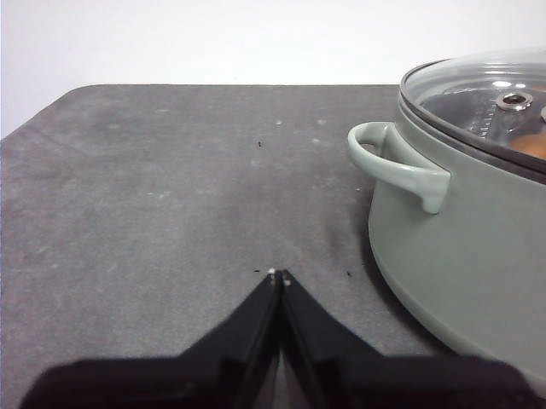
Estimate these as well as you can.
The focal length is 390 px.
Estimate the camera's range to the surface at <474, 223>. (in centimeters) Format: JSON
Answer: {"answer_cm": 19.2}
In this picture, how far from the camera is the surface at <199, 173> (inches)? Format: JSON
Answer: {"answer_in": 17.3}
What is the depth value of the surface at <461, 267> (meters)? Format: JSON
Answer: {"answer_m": 0.206}
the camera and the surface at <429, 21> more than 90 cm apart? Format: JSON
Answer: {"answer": false}
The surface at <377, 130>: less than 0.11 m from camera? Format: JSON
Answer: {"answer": false}
